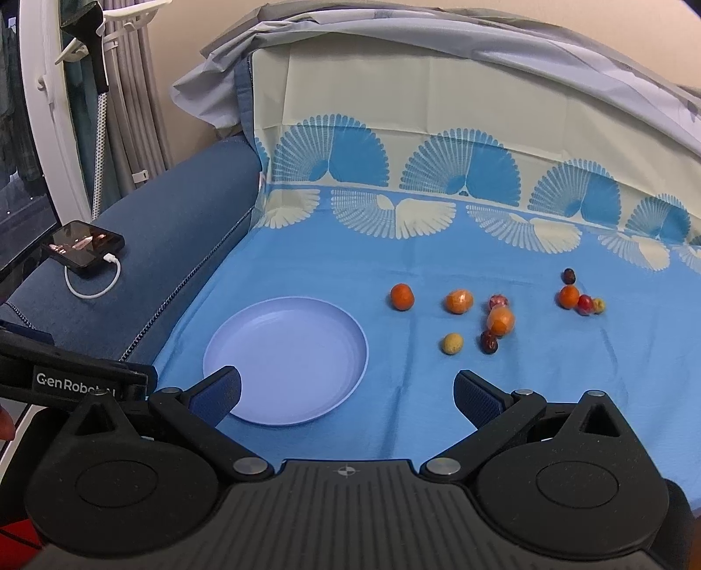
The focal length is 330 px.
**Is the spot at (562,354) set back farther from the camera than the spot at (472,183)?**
No.

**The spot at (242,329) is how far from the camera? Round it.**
About 17 inches.

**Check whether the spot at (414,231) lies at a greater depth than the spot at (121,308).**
Yes.

